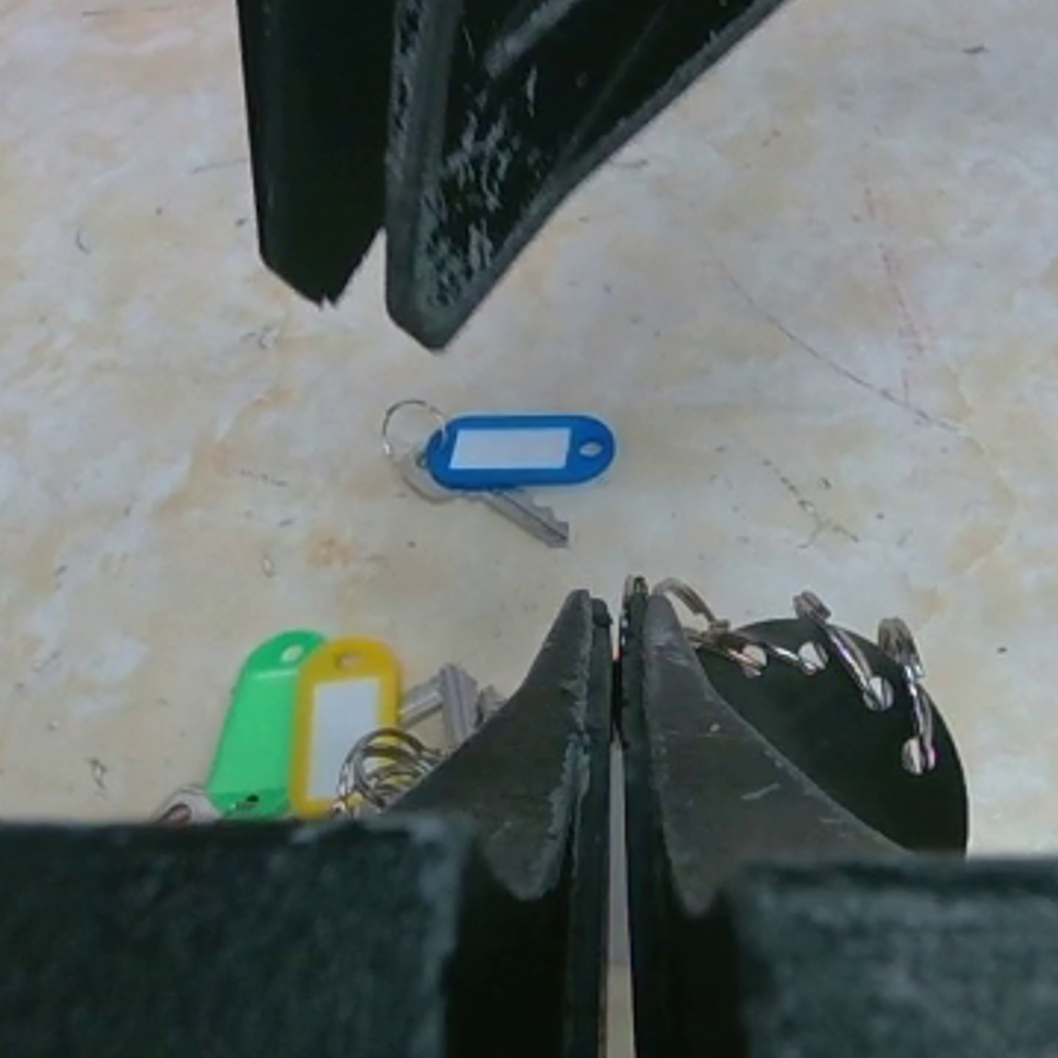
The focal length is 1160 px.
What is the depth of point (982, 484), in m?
0.267
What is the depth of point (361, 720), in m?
0.248
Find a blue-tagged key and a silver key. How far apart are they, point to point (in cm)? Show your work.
Blue-tagged key: at (478, 449), depth ~ 29.6 cm
Silver key: at (520, 508), depth ~ 28.3 cm
Offset in the image plane ~ 1.9 cm
Depth offset = 29.6 - 28.3 = 1.3 cm
Total distance = sqrt(offset in the image plane**2 + depth offset**2) = sqrt(1.9**2 + 1.3**2) = 2.3 cm
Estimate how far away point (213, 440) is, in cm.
31.7
